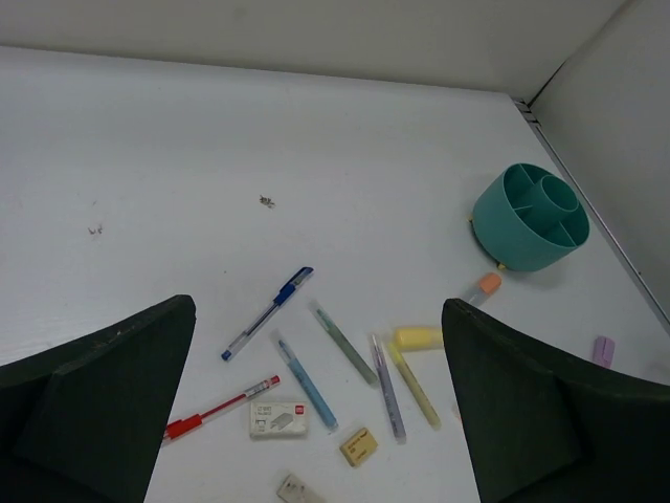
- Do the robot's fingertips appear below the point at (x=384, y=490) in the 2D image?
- No.
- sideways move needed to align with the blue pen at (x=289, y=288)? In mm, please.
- Left: 43 millimetres.
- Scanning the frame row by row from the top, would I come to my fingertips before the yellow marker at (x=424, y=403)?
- Yes.
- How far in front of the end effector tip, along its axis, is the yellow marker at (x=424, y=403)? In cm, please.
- Roughly 8.3 centimetres.
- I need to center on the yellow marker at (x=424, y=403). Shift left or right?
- Right.
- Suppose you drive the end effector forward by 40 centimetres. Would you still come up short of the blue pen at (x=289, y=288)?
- No.
